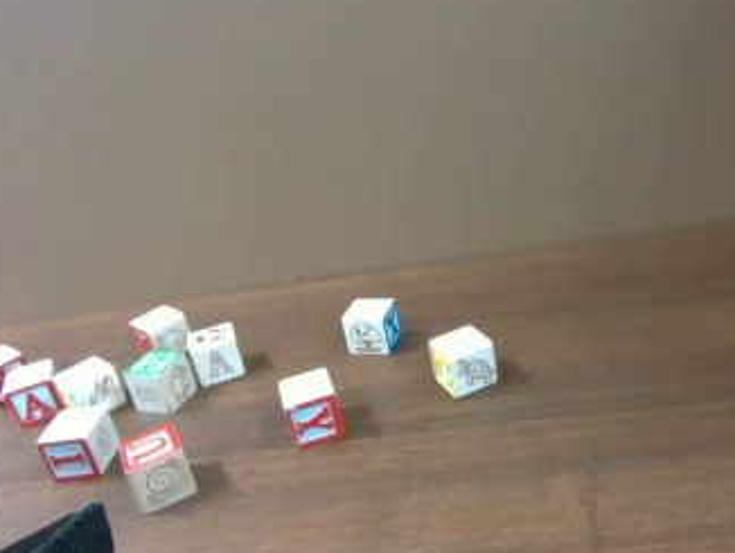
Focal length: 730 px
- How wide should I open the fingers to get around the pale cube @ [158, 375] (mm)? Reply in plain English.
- Width-wise, the pale cube @ [158, 375] comes in at 41mm.
